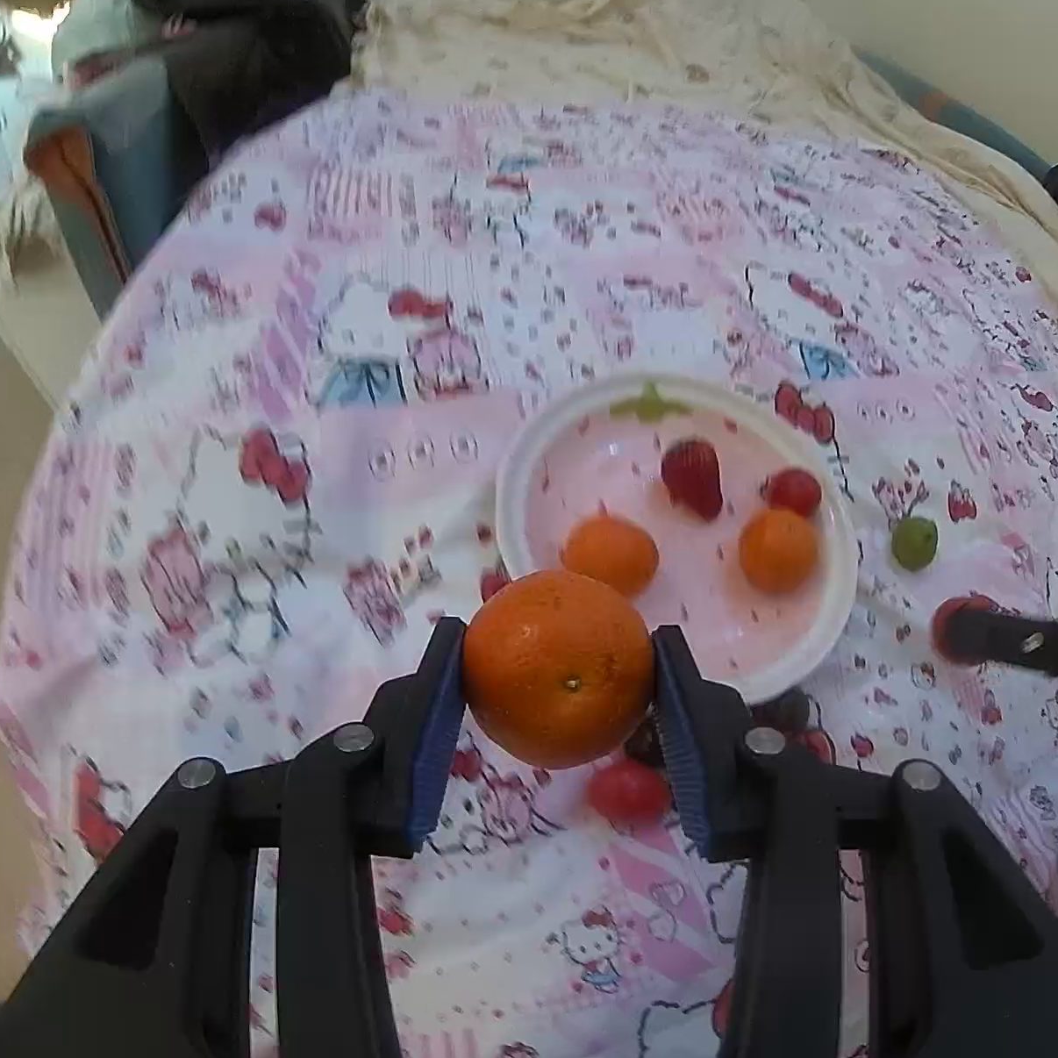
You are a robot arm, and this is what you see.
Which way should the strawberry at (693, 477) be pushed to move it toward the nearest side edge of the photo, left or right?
right
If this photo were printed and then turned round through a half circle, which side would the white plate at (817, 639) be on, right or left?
left
